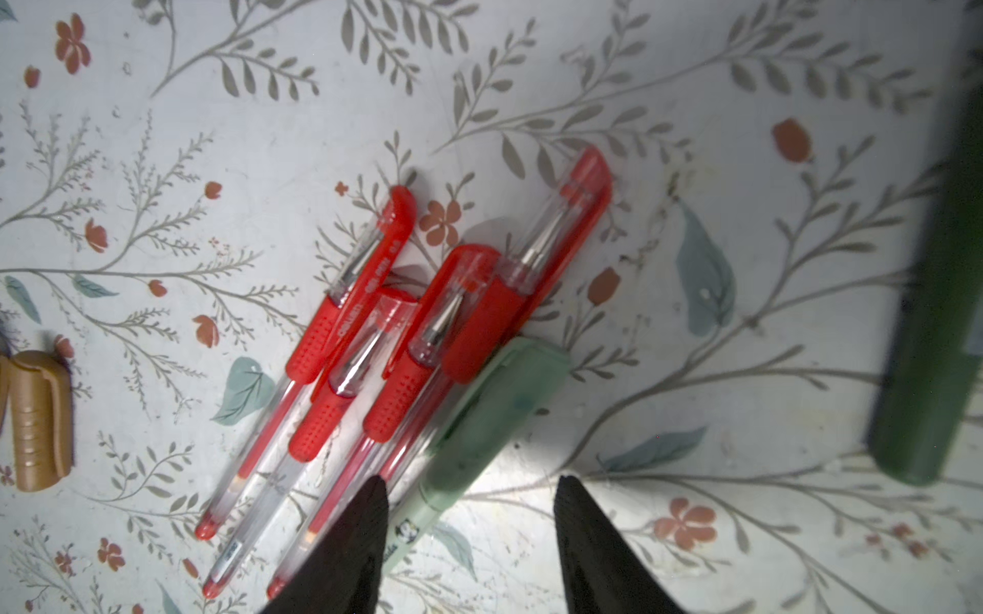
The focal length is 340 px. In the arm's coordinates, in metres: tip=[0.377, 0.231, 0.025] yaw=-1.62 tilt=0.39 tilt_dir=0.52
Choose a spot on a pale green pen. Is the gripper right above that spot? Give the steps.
Pale green pen: at (495, 408)
Going straight down, the gripper lands at: (483, 481)
Error right in the image ≈ 0.004 m
Error up in the image ≈ 0.023 m
Image right, in the arm's axes = (cos(yaw), sin(yaw)) = (cos(-1.62), sin(-1.62)) = (-0.049, -0.999)
Image up, in the arm's axes = (-sin(yaw), cos(yaw)) = (0.999, -0.049)
Move = error right × image right + error up × image up = 0.004 × (-0.049, -0.999) + 0.023 × (0.999, -0.049) = (0.023, -0.005) m
Target = tip + move = (0.377, 0.231) + (0.023, -0.005) = (0.400, 0.226) m
Distance to move = √(0.023² + (-0.005)²) = 0.024 m
Lined up (within 0.02 m)? 0.024 ≥ 0.02, so no
